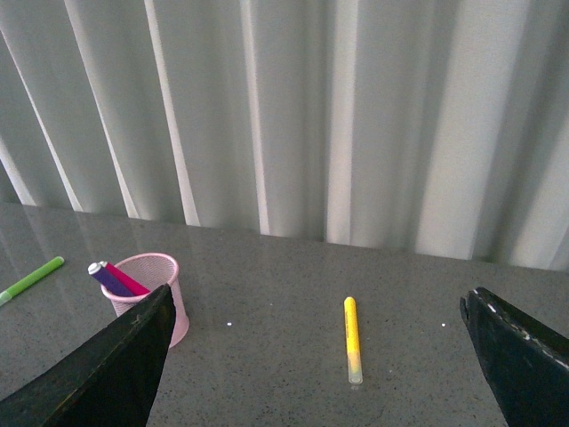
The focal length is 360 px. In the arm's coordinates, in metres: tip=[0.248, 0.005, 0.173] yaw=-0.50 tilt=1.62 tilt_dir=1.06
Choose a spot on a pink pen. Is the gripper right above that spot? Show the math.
Pink pen: at (125, 279)
Spot straight below the gripper: below the picture
Offset right in the picture ≈ -0.212 m
Offset up in the picture ≈ 0.277 m
Picture right, in the arm's axes = (cos(yaw), sin(yaw)) = (cos(-0.50), sin(-0.50)) = (0.878, -0.479)
Picture up, in the arm's axes = (-sin(yaw), cos(yaw)) = (0.479, 0.878)
Move = offset right × picture right + offset up × picture up = -0.212 × (0.878, -0.479) + 0.277 × (0.479, 0.878) = (-0.053, 0.345) m
New position = tip + move = (0.248, 0.005) + (-0.053, 0.345) = (0.195, 0.350) m
Distance to move = √((-0.053)² + 0.345²) = 0.349 m
Lined up (within 0.02 m)? 0.349 ≥ 0.02, so no
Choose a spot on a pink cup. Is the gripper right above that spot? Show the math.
Pink cup: at (155, 270)
Spot straight below the gripper: below the picture
Offset right in the picture ≈ -0.192 m
Offset up in the picture ≈ 0.319 m
Picture right, in the arm's axes = (cos(yaw), sin(yaw)) = (cos(-0.50), sin(-0.50)) = (0.878, -0.479)
Picture up, in the arm's axes = (-sin(yaw), cos(yaw)) = (0.479, 0.878)
Move = offset right × picture right + offset up × picture up = -0.192 × (0.878, -0.479) + 0.319 × (0.479, 0.878) = (-0.016, 0.372) m
New position = tip + move = (0.248, 0.005) + (-0.016, 0.372) = (0.232, 0.377) m
Distance to move = √((-0.016)² + 0.372²) = 0.372 m
Lined up (within 0.02 m)? 0.372 ≥ 0.02, so no
